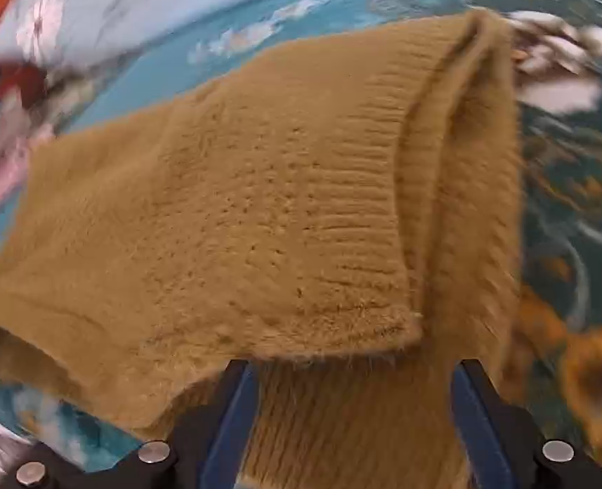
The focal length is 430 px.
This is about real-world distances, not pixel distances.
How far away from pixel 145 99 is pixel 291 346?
502mm

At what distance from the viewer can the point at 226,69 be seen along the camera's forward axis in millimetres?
477

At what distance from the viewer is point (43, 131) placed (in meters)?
0.611

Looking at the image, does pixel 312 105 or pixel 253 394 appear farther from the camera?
pixel 312 105

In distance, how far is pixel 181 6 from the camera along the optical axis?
744 mm

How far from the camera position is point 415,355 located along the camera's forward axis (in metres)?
0.140

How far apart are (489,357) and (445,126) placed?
0.109 metres

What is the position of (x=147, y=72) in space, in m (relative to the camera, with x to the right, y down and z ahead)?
(-0.261, -0.286, 0.650)

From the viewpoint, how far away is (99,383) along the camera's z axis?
177mm

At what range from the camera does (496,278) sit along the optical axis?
0.144 metres

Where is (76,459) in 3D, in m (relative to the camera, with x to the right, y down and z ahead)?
(-0.128, 0.116, 0.194)

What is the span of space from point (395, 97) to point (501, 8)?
0.227 metres

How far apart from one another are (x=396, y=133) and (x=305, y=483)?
15.0 cm

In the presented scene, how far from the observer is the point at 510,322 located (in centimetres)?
13.6

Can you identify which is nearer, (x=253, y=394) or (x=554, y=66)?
(x=253, y=394)

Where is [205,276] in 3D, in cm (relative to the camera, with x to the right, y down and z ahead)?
(-4.1, 1.3, 18.3)

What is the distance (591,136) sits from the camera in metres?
0.180

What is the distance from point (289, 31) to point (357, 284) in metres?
0.432

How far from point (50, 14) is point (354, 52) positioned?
3.207 feet

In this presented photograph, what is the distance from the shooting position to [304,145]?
20.6cm

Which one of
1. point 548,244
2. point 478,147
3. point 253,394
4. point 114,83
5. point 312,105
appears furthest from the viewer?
point 114,83

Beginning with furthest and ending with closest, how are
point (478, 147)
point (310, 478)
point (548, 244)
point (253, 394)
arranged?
point (478, 147) > point (548, 244) > point (310, 478) > point (253, 394)

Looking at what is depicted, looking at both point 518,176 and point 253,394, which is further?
point 518,176
